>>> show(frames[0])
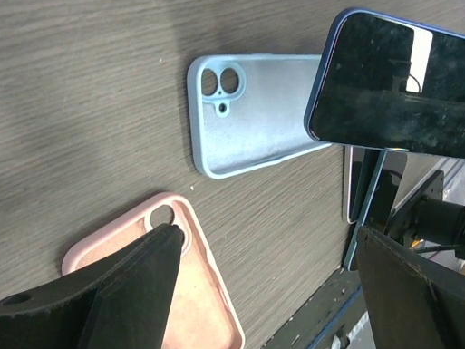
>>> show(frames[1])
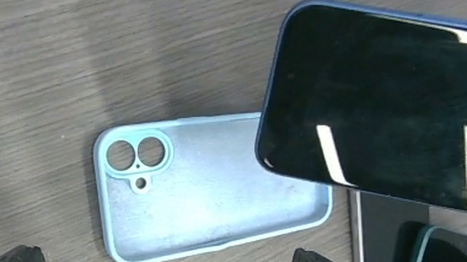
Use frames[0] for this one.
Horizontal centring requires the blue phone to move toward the left.
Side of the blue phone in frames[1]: right.
